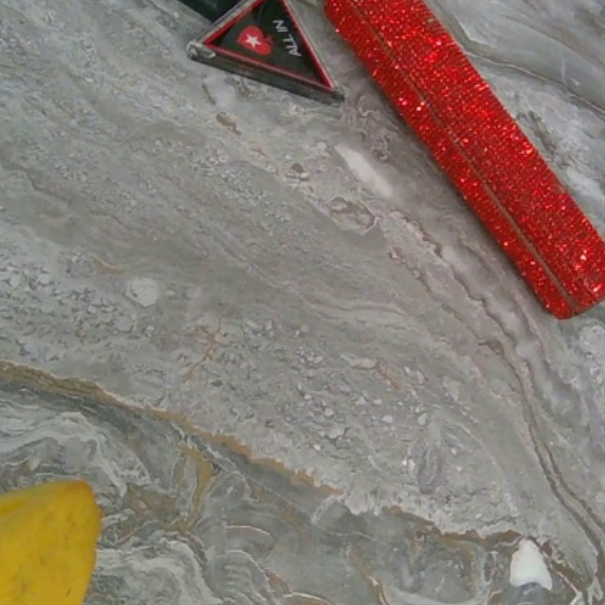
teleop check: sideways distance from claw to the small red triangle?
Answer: Left by 5 cm.
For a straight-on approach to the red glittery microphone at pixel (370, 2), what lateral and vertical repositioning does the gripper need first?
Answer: Left by 0 cm, then up by 8 cm.
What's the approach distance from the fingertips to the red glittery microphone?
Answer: About 21 cm.
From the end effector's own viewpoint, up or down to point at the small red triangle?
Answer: Up.
